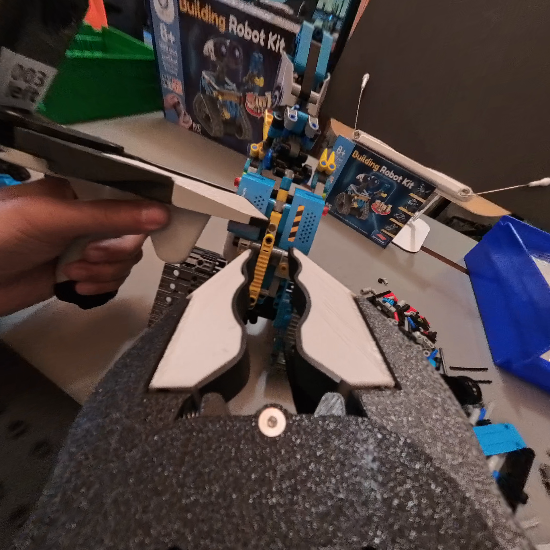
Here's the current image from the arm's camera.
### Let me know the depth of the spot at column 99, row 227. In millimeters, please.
That's 137 millimeters.

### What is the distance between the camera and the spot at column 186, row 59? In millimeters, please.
It's 444 millimeters away.

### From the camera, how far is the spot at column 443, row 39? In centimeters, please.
The camera is 33.0 centimeters from the spot at column 443, row 39.

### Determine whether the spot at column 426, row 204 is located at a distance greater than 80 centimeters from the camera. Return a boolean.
false

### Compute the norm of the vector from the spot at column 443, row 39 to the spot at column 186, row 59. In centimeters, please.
Estimated: 43.5 centimeters.

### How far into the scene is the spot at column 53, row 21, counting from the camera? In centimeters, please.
12.4 centimeters from the camera.

